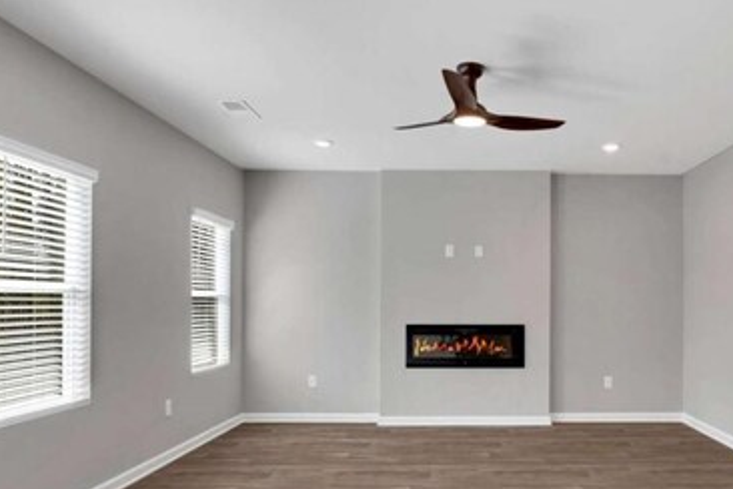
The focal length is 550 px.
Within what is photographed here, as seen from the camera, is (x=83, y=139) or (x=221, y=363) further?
(x=221, y=363)

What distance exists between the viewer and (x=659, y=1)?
238 cm

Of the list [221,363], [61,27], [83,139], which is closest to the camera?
[61,27]

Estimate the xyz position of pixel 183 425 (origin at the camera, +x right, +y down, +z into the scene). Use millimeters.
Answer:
(-1475, 1539, 4818)

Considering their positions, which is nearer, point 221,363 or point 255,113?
point 255,113

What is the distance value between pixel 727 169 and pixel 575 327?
84.3 inches

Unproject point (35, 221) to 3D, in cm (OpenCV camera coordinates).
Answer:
(-175, -10, 343)

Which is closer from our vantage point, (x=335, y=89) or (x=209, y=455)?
(x=335, y=89)

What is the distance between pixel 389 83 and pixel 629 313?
371cm

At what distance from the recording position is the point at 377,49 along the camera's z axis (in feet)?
10.1

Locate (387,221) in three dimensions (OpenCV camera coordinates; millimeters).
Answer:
(266, -218, 5774)

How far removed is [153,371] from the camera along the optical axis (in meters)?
4.42

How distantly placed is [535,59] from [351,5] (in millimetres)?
1073

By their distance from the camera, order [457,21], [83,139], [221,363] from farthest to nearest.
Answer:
1. [221,363]
2. [83,139]
3. [457,21]

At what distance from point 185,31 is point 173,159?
74.1 inches

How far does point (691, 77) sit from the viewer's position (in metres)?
3.11

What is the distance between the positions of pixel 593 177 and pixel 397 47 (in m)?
3.49

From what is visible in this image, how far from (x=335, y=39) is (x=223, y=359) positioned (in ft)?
12.2

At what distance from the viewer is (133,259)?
13.9 feet

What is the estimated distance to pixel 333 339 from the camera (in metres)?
5.93

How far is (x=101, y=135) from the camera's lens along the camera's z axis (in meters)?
3.96

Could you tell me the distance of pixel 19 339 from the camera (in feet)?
10.7

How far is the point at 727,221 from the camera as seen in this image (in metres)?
4.48
